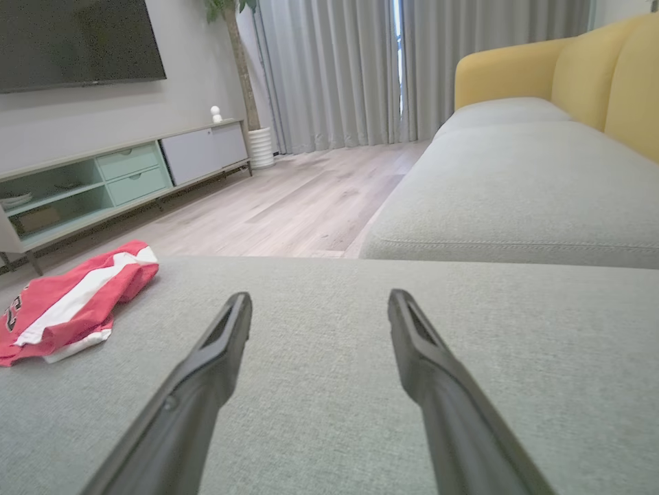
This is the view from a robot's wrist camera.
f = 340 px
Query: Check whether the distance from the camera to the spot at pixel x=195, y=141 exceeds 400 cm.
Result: no
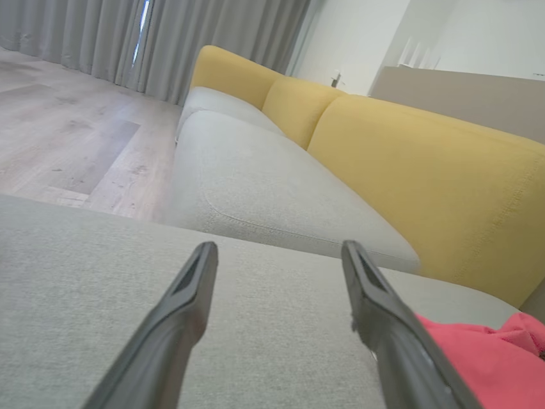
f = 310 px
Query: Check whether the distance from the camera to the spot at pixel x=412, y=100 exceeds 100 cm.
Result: yes
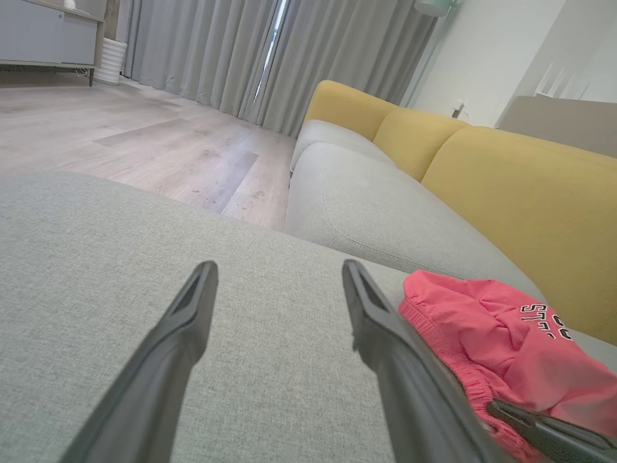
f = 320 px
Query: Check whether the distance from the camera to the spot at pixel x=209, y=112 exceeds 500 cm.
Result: no
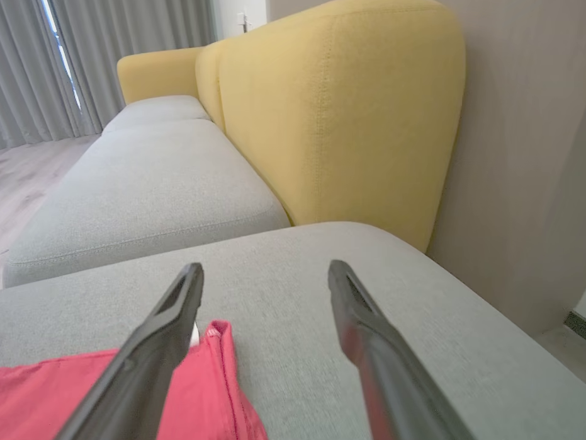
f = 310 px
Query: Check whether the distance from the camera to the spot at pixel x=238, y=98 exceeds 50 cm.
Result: yes
